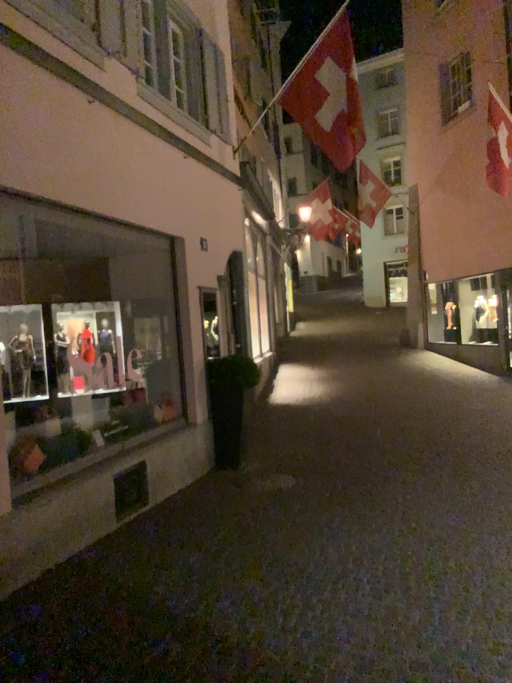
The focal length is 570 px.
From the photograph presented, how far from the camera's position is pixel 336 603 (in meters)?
3.58

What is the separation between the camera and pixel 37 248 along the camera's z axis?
4.68 meters

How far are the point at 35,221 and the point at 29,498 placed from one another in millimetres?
2051

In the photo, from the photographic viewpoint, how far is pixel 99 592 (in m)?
3.64

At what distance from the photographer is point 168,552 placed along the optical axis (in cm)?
428

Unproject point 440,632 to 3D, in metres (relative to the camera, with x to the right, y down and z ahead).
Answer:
(1.07, 1.72, 3.29)

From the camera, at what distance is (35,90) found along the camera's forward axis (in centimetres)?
411

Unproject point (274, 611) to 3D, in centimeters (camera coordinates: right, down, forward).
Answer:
(12, 167, 345)

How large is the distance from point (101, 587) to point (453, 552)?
2.63m

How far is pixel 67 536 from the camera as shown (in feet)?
13.9

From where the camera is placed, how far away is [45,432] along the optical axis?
458 cm

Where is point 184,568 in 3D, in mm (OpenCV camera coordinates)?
(-497, 1644, 4016)

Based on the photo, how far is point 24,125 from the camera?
3992 millimetres

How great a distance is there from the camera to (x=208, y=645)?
10.0 feet
